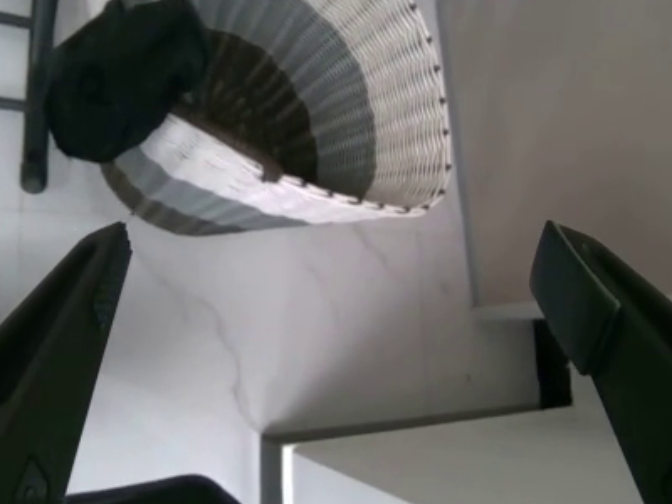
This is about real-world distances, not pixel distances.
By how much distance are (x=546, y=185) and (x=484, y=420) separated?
505 mm

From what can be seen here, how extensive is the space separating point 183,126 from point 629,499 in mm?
668

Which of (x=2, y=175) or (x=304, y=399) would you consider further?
(x=304, y=399)

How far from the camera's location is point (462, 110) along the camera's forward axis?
131.7 cm

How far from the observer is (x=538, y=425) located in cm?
110.1

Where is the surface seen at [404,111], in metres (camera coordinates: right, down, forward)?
(0.091, -0.192, 0.754)

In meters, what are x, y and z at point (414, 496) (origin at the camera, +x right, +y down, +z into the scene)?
(0.094, 0.299, 0.671)

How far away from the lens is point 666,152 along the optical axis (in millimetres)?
999

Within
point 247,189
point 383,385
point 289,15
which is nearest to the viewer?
point 247,189

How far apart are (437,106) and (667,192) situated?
0.546 m

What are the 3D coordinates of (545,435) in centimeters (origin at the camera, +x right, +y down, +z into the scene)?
(37.8, 33.5, 101.7)

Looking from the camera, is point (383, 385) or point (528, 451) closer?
point (528, 451)

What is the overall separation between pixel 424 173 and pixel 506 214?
0.573 meters

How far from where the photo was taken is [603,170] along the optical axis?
108.0cm

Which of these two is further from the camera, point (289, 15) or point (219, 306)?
point (219, 306)

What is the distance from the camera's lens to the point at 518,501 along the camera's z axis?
660 millimetres

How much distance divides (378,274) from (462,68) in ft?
1.795

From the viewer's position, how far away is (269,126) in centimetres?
96.4

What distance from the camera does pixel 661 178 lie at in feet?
3.302

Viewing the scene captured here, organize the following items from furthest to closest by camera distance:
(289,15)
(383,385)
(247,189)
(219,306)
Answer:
(383,385) → (219,306) → (289,15) → (247,189)

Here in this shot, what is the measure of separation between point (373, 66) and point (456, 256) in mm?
628

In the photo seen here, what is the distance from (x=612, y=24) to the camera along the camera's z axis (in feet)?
3.491

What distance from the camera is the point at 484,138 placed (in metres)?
1.275
